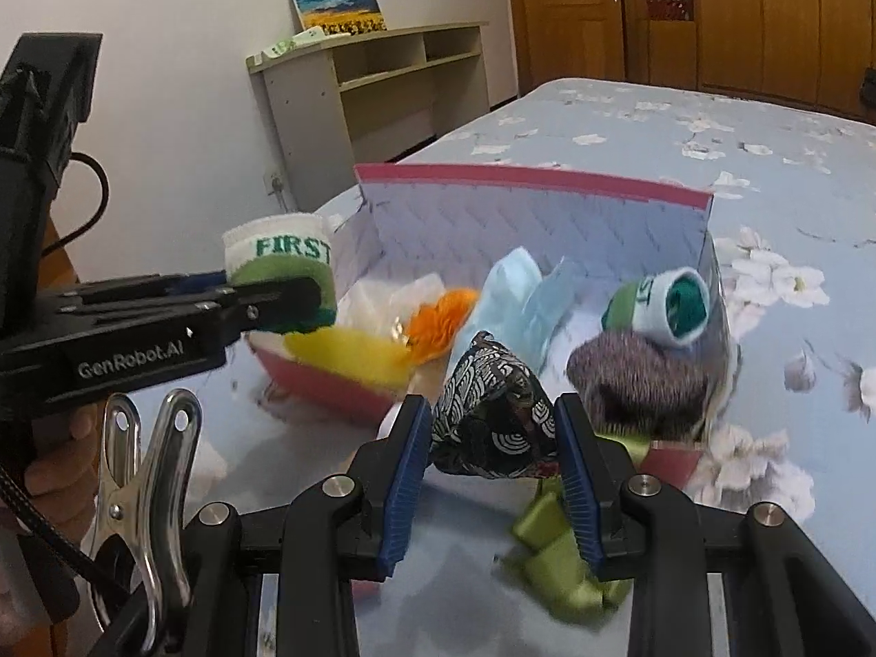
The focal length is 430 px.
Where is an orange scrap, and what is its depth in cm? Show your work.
Location: (438, 317)
Edge pixels: (415, 311), (456, 334)
Size in the image = sqrt((456 - 415)**2 + (334 - 311)**2) = 47 px
True size ~ 2.7 cm
Depth = focal length * true size / size in the image = 430 * 2.7 / 47 = 24.7 cm
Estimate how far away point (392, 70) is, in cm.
145.0
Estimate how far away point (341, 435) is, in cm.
23.8
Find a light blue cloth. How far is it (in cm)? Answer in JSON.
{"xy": [522, 296], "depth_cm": 24.9}
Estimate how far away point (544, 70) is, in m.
3.094
